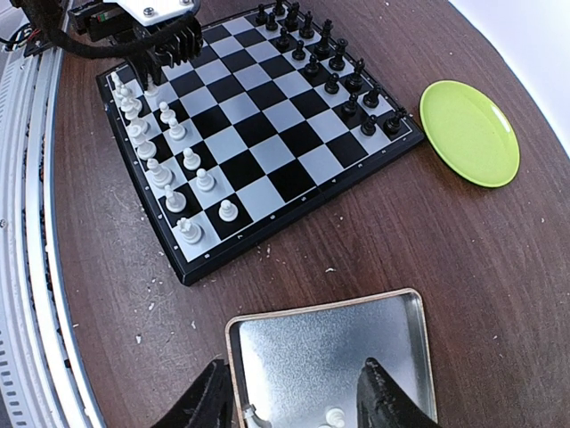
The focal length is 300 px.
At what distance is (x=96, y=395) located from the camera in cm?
20.1

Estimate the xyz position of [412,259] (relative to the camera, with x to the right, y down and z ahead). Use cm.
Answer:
(11.6, 4.5, 26.7)

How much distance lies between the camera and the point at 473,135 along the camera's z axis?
318 mm

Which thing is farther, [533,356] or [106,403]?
[533,356]

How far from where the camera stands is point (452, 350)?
0.240 m

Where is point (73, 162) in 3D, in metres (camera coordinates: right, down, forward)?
(-0.239, -0.054, 0.273)

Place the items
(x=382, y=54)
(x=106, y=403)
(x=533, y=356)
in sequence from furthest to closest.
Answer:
(x=382, y=54)
(x=533, y=356)
(x=106, y=403)

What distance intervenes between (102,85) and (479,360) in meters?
0.512

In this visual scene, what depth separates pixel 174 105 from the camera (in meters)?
0.284

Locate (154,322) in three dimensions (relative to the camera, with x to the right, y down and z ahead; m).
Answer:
(-0.116, 0.095, 0.231)

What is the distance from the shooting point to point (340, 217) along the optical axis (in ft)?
0.904

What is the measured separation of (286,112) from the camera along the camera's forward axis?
289mm

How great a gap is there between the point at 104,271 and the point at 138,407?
12.8 centimetres

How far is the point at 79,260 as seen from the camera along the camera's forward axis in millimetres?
241

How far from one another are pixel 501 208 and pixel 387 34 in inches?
11.34

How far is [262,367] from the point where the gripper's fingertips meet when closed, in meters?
0.154

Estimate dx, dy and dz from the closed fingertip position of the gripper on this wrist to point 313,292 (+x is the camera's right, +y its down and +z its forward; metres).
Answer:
(0.019, 0.014, 0.159)

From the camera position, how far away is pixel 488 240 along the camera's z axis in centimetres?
28.1

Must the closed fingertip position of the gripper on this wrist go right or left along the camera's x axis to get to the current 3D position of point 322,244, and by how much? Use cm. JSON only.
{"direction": "right", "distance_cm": 2.8}

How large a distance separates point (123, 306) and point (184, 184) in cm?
12.4

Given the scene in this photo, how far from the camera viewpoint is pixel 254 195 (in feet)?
0.848

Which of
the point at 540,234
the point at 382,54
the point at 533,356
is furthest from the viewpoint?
the point at 382,54

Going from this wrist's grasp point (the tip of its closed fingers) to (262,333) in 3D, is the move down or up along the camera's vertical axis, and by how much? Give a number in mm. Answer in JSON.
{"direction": "down", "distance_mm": 45}

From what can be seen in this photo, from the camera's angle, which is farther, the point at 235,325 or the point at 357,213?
the point at 357,213

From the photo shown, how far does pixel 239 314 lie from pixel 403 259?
155 mm

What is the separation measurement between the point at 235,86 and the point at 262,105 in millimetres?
40
